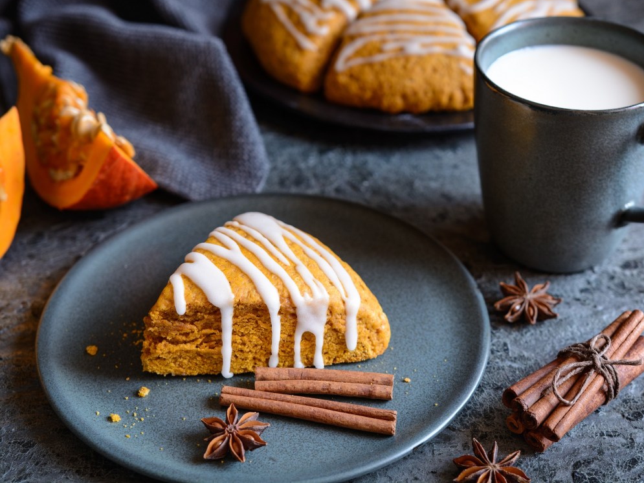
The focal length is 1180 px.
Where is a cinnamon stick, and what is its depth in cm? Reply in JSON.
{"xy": [312, 409], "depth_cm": 51.2}
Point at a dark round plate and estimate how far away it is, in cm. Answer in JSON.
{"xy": [179, 403], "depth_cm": 51.9}
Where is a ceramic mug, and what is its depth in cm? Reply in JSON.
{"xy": [575, 152], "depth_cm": 55.5}
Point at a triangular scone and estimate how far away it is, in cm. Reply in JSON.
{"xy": [260, 305], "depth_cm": 53.0}
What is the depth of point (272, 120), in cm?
72.5
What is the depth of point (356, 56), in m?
0.706
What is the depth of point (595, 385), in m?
0.520
